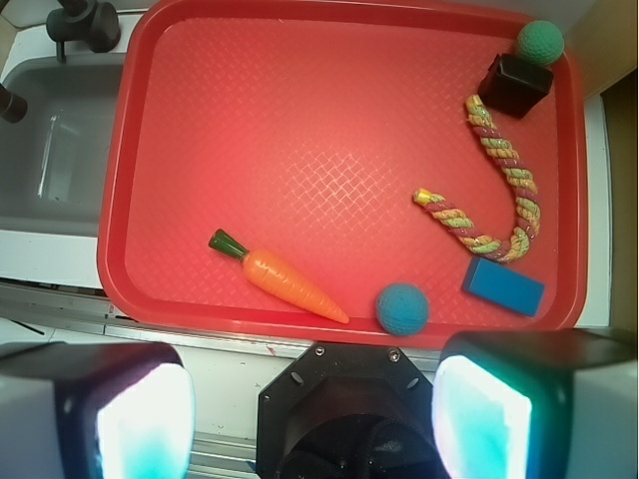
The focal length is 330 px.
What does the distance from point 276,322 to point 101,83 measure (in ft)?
0.956

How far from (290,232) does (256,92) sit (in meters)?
0.135

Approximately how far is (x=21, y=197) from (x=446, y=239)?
0.408m

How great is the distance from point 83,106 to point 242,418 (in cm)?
33.6

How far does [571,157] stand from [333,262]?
0.230 meters

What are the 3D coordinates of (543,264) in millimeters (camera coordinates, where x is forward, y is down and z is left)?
(276, 18, -209)

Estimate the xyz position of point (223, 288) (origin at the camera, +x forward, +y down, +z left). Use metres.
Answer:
(0.288, 0.039, 0.070)

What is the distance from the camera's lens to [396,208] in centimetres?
28.8

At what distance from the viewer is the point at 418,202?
0.912 ft

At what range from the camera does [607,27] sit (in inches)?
9.09

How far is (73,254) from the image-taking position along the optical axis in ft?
0.985

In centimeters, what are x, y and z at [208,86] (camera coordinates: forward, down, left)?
(30.4, -14.9, 9.0)

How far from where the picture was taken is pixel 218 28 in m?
0.308

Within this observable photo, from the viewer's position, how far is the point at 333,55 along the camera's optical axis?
303 millimetres

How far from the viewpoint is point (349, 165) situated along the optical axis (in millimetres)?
294

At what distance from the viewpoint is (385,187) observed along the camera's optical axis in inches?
11.44

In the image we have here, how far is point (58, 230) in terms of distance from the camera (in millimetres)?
303

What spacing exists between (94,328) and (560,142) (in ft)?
1.509
